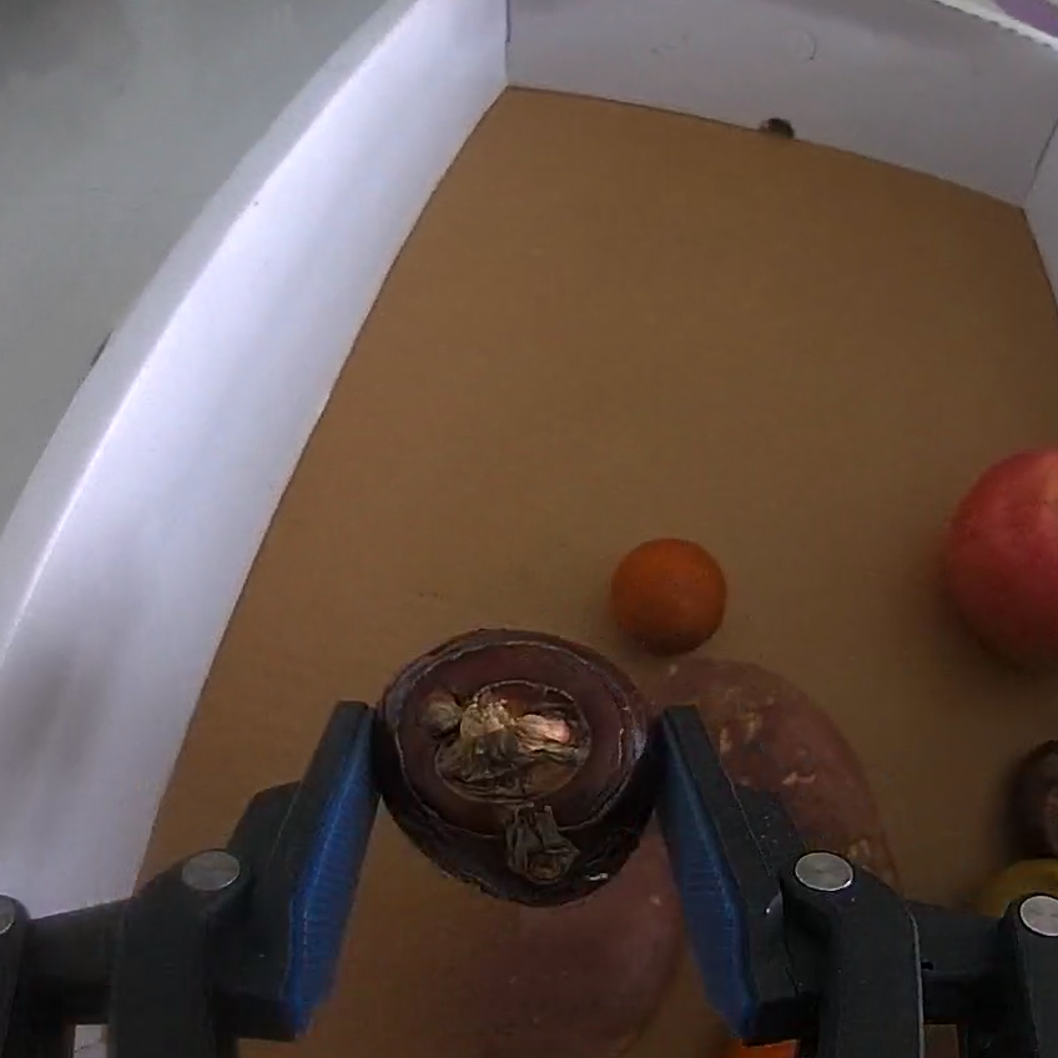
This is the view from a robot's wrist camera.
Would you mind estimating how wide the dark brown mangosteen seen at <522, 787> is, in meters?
around 0.041 meters
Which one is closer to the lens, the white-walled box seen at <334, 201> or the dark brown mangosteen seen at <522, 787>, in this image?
the dark brown mangosteen
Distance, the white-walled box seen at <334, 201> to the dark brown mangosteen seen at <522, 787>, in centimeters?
around 18.4 centimeters
